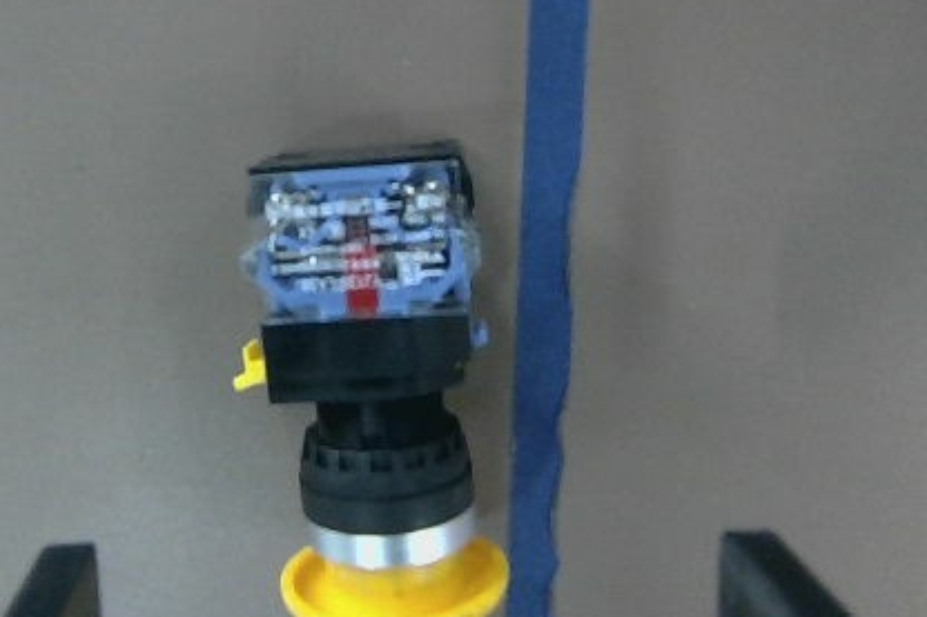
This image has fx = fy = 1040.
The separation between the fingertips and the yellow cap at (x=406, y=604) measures 0.010 m.
